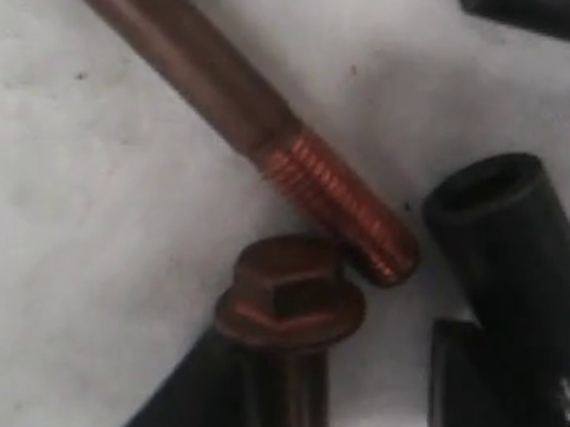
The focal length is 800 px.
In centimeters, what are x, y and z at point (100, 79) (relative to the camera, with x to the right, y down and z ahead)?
(-2.5, -1.8, 11.0)

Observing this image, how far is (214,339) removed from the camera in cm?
11.0

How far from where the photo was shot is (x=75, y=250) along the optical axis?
0.117 m

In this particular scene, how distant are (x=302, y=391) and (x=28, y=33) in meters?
0.060

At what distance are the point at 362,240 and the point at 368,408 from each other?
36 millimetres

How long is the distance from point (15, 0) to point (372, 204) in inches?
2.12

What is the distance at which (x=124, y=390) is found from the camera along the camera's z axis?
12.5 cm

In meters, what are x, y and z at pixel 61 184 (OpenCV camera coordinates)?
(-0.031, -0.004, 0.114)

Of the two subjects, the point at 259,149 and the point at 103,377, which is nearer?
the point at 259,149

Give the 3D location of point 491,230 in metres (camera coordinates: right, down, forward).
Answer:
(0.026, 0.002, 0.102)

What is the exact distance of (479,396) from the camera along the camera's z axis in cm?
9.1

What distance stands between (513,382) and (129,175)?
0.058 meters

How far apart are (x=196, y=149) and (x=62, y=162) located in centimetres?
1.8

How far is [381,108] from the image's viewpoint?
0.115 metres

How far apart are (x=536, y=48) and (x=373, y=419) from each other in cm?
6.4

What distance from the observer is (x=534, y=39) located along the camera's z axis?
0.376ft

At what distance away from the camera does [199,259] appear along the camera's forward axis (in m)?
0.120

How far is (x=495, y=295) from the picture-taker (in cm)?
10.6

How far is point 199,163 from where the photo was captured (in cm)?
11.5
